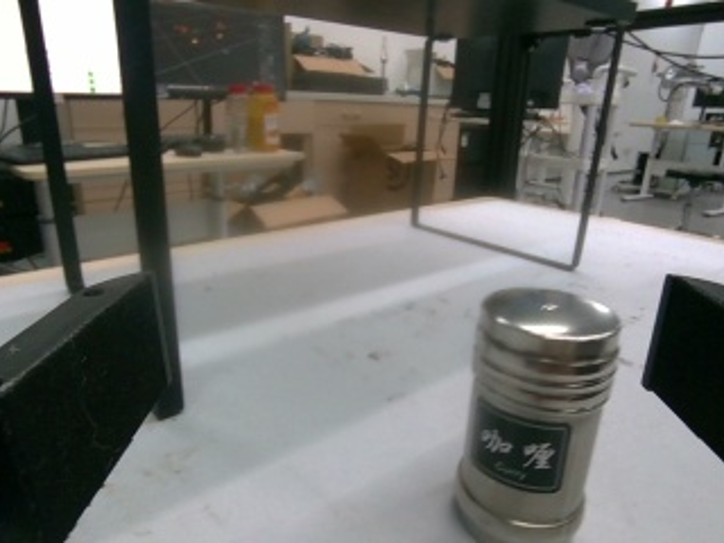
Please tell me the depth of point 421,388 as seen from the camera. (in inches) Maybe 9.9 inches.
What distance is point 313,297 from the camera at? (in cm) 36.0 centimetres, roughly.
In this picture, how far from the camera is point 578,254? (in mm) Looks like 435 millimetres.
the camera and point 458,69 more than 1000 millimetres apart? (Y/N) Y
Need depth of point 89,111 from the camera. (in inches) About 93.2 inches from the camera.
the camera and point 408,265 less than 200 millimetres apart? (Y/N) N
